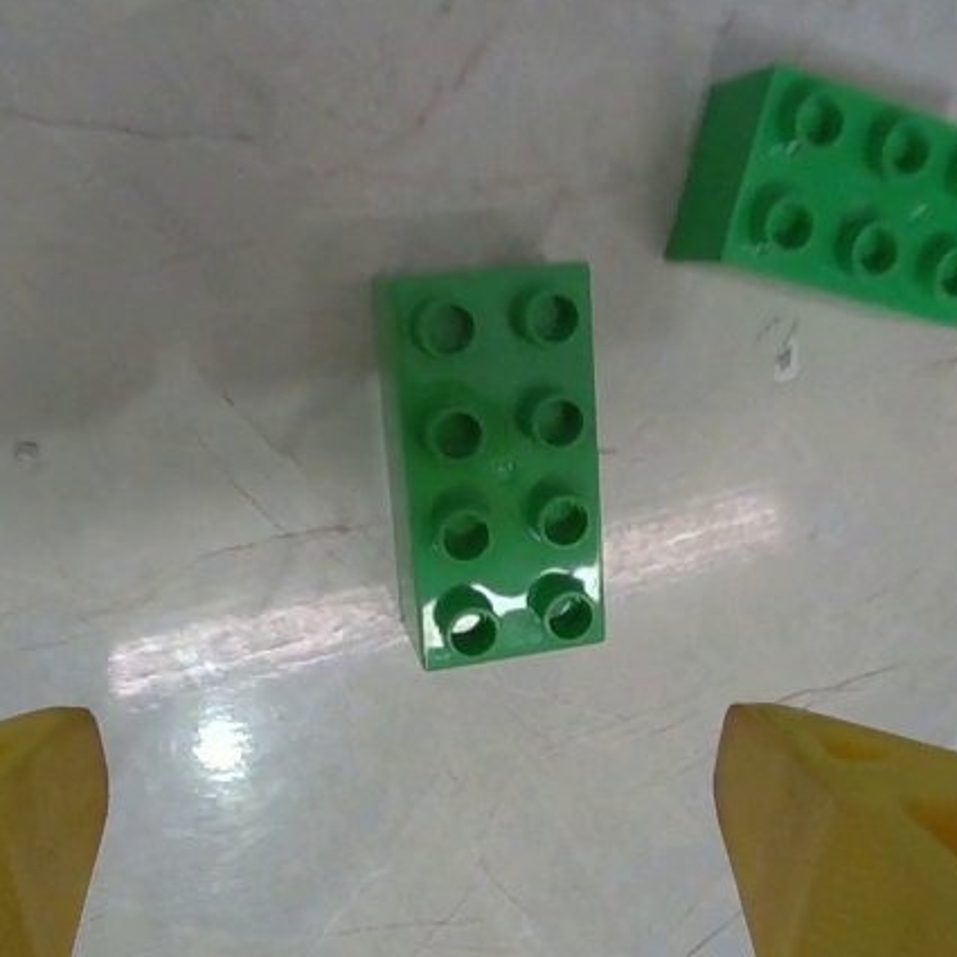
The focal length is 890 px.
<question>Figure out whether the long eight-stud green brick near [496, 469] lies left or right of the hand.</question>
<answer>Right, no doubt.</answer>
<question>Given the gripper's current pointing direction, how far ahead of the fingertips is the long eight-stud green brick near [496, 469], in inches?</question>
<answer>About 2.1 in, forward only.</answer>
